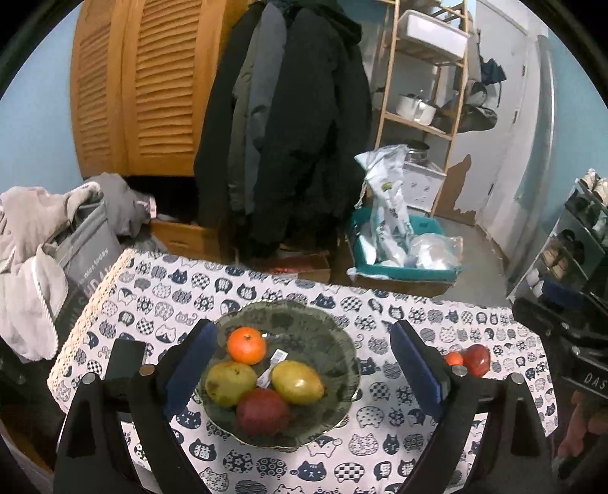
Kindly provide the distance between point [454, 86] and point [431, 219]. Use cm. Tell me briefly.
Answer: Just about 66.2cm.
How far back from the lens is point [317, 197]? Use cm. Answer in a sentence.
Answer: I'd say 67.0cm.
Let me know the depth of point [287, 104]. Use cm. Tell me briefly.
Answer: Close to 45.1cm.
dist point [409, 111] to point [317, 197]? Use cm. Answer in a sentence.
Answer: I'd say 48.1cm.
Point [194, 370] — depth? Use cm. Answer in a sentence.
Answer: I'd say 8.1cm.
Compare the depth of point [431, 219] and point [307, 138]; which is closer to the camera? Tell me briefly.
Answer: Point [307, 138], I think.
